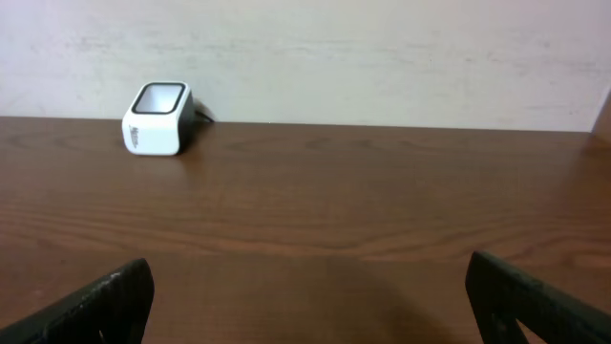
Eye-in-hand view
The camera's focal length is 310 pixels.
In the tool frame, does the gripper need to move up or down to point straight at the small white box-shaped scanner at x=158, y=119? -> Down.
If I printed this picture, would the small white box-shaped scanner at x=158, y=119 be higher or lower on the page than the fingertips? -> Higher.
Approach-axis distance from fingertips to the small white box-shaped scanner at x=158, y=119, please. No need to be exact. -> 38 centimetres.
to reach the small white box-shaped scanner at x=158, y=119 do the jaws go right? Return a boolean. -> False
